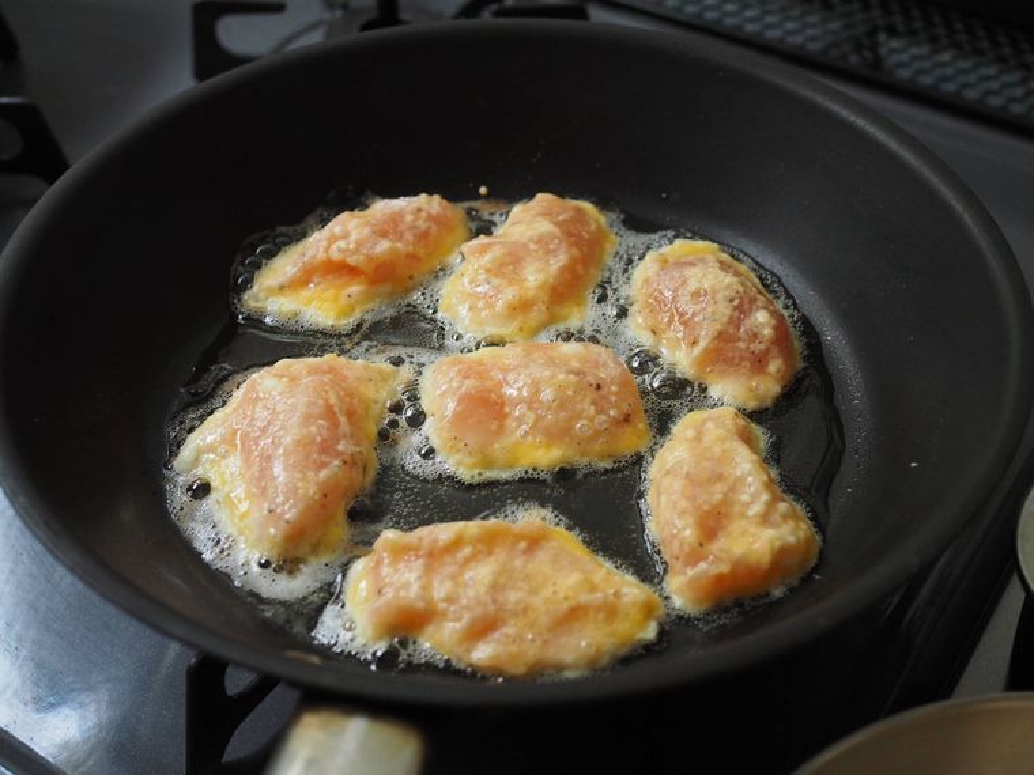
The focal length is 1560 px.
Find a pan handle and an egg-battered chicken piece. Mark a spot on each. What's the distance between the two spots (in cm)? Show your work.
Pan handle: at (347, 745), depth ≈ 33.4 cm
Egg-battered chicken piece: at (499, 598), depth ≈ 39.8 cm
Difference across the image ≈ 3.9 cm
Depth difference = 39.8 − 33.4 = 6.4 cm
Distance = √(difference across the image² + depth difference²) = √(3.9² + 6.4²) = 7.5 cm
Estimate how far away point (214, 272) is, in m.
0.490
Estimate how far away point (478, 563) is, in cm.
40.4
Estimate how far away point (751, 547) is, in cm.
40.7
